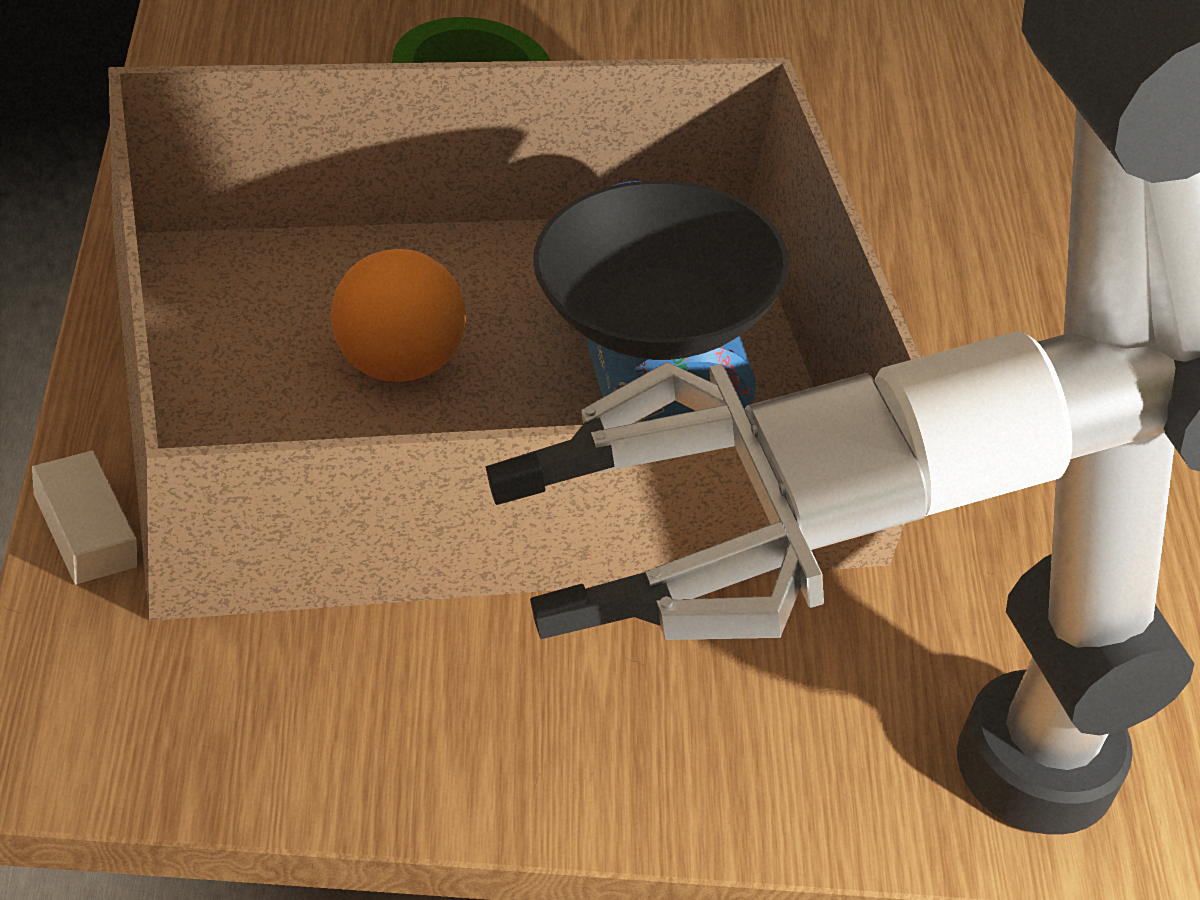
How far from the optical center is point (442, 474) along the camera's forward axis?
106.7 centimetres

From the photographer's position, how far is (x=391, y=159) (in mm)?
1296

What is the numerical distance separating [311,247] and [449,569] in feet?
0.92

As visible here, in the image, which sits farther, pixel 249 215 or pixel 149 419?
pixel 249 215

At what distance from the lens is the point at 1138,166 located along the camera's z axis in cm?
73.9

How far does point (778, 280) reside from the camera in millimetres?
1147

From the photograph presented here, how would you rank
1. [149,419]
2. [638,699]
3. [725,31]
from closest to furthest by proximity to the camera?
[149,419] → [638,699] → [725,31]

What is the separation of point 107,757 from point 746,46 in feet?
2.38

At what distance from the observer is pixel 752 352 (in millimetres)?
1298

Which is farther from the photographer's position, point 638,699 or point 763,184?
point 763,184

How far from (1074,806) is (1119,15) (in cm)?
47.1

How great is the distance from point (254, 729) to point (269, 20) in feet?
1.93

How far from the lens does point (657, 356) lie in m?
1.13

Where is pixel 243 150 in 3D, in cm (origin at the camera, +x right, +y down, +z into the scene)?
(-20.8, -17.4, 126.8)

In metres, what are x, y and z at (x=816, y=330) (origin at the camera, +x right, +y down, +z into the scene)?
(0.127, -0.070, 1.274)

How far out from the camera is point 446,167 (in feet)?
4.30

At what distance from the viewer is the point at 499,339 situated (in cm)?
127.6

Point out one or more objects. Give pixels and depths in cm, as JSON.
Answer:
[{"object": "box", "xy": [84, 517], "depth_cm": 111.1}]
